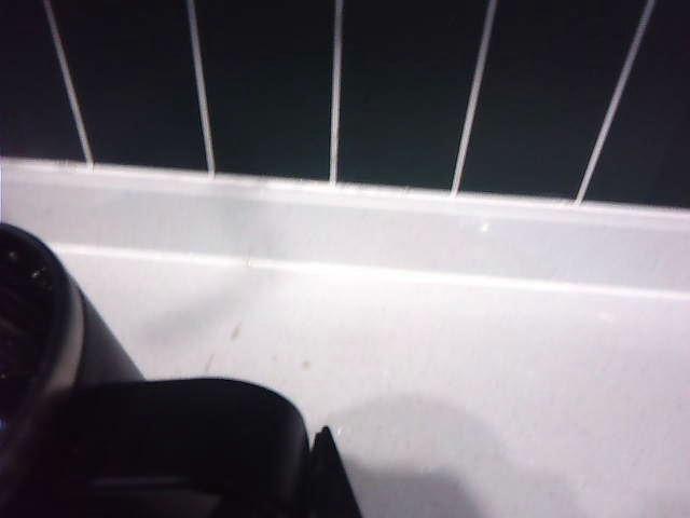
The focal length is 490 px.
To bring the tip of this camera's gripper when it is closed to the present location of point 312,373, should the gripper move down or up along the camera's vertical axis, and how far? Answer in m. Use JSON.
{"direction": "down", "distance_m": 0.025}

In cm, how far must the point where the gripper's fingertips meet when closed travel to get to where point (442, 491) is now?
14.1

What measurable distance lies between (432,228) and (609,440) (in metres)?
0.15

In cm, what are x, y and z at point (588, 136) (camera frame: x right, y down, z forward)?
(13.7, -7.0, 28.6)

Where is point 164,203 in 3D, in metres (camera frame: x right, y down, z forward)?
(-0.118, -0.034, 0.312)

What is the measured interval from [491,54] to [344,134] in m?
0.09

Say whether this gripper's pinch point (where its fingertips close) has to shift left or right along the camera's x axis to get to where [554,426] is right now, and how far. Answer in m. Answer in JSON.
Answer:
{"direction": "right", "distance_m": 0.109}

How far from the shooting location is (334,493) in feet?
0.26

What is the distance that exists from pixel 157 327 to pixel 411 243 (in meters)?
0.16

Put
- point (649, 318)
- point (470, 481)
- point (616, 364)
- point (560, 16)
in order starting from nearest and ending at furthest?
point (470, 481), point (560, 16), point (616, 364), point (649, 318)

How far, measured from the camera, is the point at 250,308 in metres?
0.30

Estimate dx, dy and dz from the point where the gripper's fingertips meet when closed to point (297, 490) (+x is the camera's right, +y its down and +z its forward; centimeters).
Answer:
(0.0, 0.1, -1.4)

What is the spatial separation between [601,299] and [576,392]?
88mm

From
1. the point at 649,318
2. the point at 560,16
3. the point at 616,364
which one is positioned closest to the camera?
the point at 560,16

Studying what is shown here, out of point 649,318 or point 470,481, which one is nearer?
point 470,481

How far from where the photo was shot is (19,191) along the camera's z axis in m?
0.31

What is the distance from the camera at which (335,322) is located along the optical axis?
0.29 metres

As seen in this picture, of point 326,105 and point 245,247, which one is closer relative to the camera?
point 326,105

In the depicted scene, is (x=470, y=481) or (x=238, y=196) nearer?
(x=470, y=481)

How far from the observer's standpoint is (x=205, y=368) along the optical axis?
0.850 ft

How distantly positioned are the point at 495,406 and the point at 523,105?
0.17 meters

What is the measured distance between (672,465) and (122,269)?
1.065ft

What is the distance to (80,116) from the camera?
0.30m

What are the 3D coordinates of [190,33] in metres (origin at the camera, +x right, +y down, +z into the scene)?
(-0.087, -0.121, 0.266)

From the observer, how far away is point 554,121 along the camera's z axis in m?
0.28

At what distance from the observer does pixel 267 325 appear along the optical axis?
0.941 feet

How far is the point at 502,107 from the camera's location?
27.9cm
